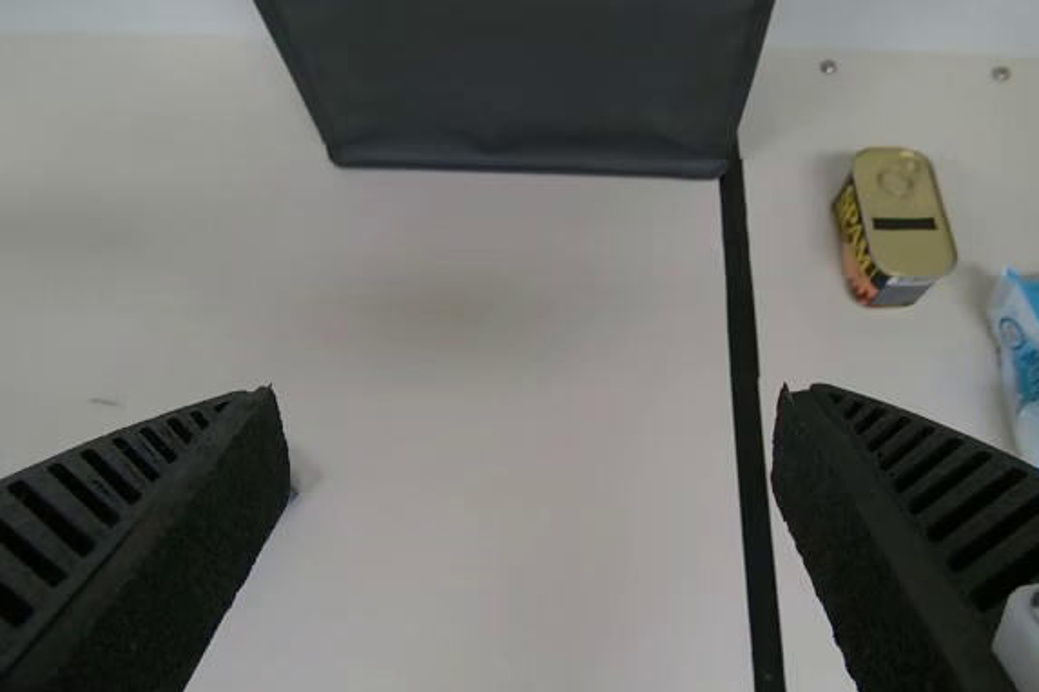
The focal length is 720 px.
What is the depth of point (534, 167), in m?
0.526
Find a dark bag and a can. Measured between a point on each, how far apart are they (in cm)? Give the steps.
Dark bag: pixel (534, 49), depth: about 43.5 cm
Can: pixel (889, 207), depth: about 46.5 cm
Offset across the image: about 24.8 cm
Depth offset = 46.5 - 43.5 = 3.0 cm
Total distance = sqrt(offset across the image^2 + depth offset^2) = sqrt(24.8^2 + 3.0^2) = 25.0 cm
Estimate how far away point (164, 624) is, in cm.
7.8
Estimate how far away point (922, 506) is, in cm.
8.5
